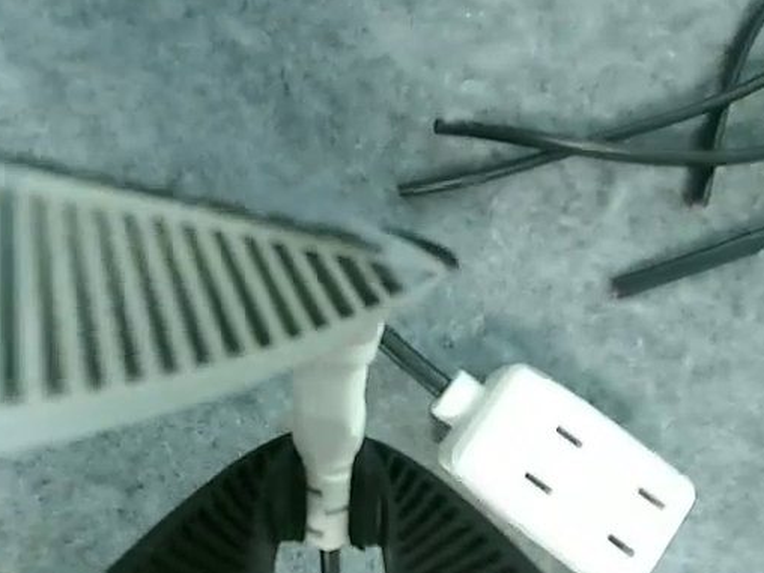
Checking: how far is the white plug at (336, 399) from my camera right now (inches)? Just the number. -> 3.6
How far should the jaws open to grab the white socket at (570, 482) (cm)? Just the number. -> 3.0
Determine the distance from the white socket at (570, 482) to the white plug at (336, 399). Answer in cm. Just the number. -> 6.9
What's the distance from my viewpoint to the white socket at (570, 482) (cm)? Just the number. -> 13.9
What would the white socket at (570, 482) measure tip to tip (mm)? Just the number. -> 50
